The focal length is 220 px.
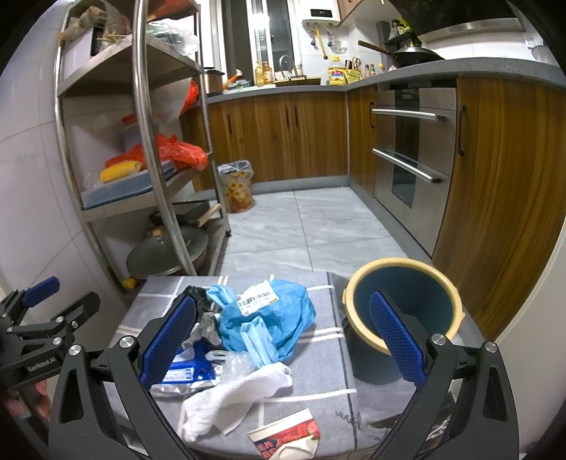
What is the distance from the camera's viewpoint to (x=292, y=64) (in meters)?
1.621

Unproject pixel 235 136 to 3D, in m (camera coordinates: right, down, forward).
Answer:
(-0.343, -0.691, 1.423)

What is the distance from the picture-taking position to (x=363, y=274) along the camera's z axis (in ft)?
1.489

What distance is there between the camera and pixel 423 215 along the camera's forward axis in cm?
70.7

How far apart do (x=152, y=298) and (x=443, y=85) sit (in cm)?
106.1

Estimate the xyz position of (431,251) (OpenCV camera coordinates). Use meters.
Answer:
(0.551, 0.066, 0.679)

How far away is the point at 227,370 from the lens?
272mm

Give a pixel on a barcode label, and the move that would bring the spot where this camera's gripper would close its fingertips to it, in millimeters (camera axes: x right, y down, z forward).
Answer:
[258, 299], offset (-49, 86, 264)

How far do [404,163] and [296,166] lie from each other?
37.33 inches

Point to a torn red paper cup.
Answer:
[287,437]

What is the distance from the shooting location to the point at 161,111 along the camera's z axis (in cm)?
86.1

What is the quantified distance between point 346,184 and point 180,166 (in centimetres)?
133.5

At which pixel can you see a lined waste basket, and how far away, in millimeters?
[235, 186], 1322 millimeters

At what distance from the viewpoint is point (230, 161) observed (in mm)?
1518

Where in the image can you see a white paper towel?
[230, 396]

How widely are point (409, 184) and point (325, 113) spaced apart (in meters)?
0.901

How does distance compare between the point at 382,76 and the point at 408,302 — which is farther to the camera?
the point at 382,76

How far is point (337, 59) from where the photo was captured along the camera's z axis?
1394 millimetres

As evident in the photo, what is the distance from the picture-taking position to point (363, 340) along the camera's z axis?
0.349 meters

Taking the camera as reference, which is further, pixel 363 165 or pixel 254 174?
pixel 254 174

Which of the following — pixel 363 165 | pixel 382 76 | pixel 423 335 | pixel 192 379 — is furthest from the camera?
pixel 363 165
